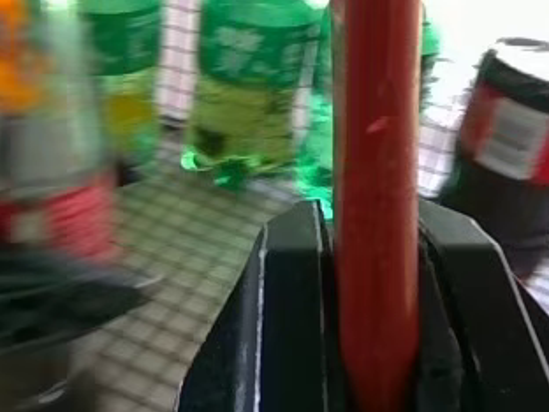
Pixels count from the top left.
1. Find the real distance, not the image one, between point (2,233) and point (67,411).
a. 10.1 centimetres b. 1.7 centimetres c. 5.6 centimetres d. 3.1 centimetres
a
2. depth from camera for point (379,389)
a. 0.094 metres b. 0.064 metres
b
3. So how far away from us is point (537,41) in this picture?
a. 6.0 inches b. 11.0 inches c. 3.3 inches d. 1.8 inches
b
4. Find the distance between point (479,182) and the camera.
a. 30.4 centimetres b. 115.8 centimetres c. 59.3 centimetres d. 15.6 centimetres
a
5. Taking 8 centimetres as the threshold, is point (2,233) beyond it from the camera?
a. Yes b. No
a
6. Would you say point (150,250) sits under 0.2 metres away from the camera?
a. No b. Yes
a
